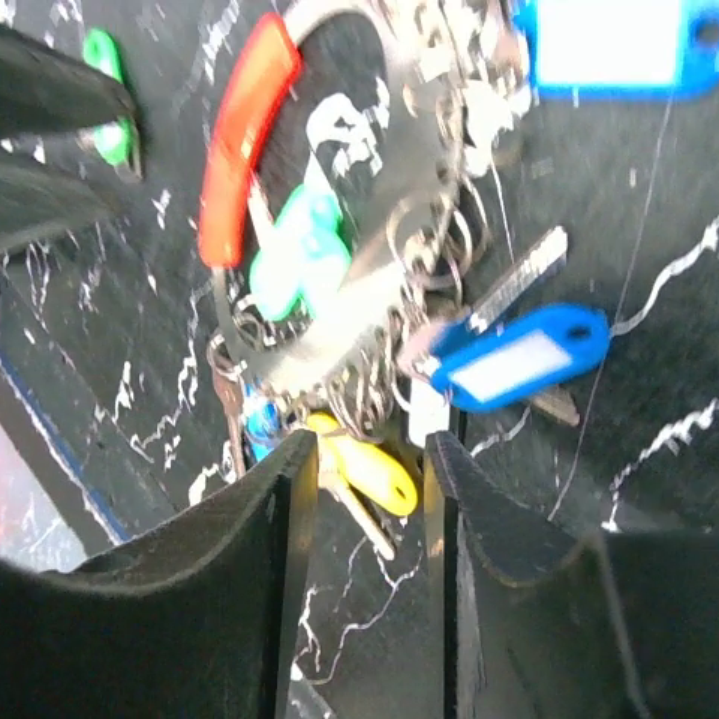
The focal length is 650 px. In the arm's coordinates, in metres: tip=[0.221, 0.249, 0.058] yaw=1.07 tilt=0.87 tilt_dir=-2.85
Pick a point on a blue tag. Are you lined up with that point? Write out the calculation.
Blue tag: pixel (547, 348)
Going straight down, the gripper lands at: (448, 403)
Error right in the picture ≈ 0.028 m
Error up in the picture ≈ 0.020 m
Picture right, in the arm's axes = (cos(yaw), sin(yaw)) = (cos(1.07), sin(1.07)) = (0.480, 0.877)
Picture up, in the arm's axes = (-sin(yaw), cos(yaw)) = (-0.877, 0.480)
Move = error right × picture right + error up × picture up = 0.028 × (0.480, 0.877) + 0.020 × (-0.877, 0.480) = (-0.004, 0.034) m
New position = tip + move = (0.221, 0.249) + (-0.004, 0.034) = (0.217, 0.283) m
Distance to move = √((-0.004)² + 0.034²) = 0.034 m
Lined up (within 0.02 m)? 0.034 ≥ 0.02, so no
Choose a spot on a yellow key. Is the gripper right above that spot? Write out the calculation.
Yellow key: pixel (370, 471)
Going straight down, the gripper lands at: (448, 403)
Error right in the picture ≈ -0.034 m
Error up in the picture ≈ -0.033 m
Picture right, in the arm's axes = (cos(yaw), sin(yaw)) = (cos(1.07), sin(1.07)) = (0.480, 0.877)
Picture up, in the arm's axes = (-sin(yaw), cos(yaw)) = (-0.877, 0.480)
Move = error right × picture right + error up × picture up = -0.034 × (0.480, 0.877) + (-0.033) × (-0.877, 0.480) = (0.013, -0.046) m
New position = tip + move = (0.221, 0.249) + (0.013, -0.046) = (0.234, 0.203) m
Distance to move = √(0.013² + (-0.046)²) = 0.048 m
Lined up (within 0.02 m)? 0.048 ≥ 0.02, so no
